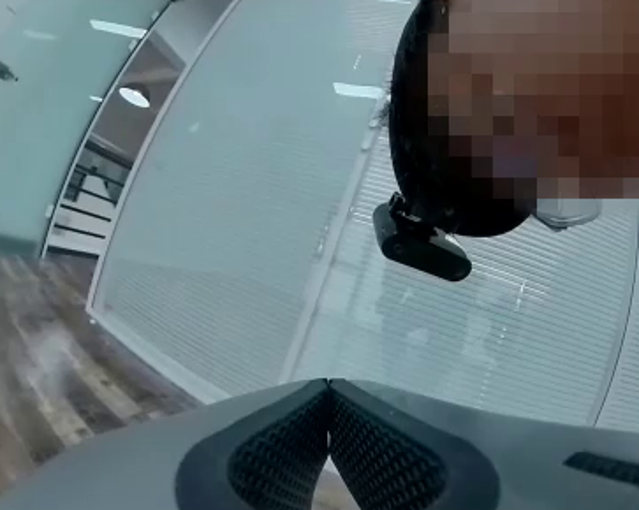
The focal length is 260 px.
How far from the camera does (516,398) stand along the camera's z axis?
65.3cm

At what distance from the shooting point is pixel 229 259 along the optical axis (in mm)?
949

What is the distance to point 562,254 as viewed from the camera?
66.8 cm

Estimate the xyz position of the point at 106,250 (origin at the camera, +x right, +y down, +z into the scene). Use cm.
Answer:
(-108.2, -2.0, 115.0)

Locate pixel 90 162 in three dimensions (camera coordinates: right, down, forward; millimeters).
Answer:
(-1795, -717, 1654)

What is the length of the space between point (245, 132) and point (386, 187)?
61.7 centimetres

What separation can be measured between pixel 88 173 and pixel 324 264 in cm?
212.1

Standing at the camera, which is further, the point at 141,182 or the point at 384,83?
the point at 141,182

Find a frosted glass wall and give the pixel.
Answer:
(256, 155)

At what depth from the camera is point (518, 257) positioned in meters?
0.708

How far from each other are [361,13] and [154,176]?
1252 millimetres

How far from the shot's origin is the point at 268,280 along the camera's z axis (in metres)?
0.901

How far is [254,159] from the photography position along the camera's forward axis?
3.225 ft

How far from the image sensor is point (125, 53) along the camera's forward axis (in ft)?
4.744

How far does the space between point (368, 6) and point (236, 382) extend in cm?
174.0

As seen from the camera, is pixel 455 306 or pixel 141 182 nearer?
pixel 455 306

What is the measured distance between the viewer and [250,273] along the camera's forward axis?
0.921 m

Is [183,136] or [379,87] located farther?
[183,136]
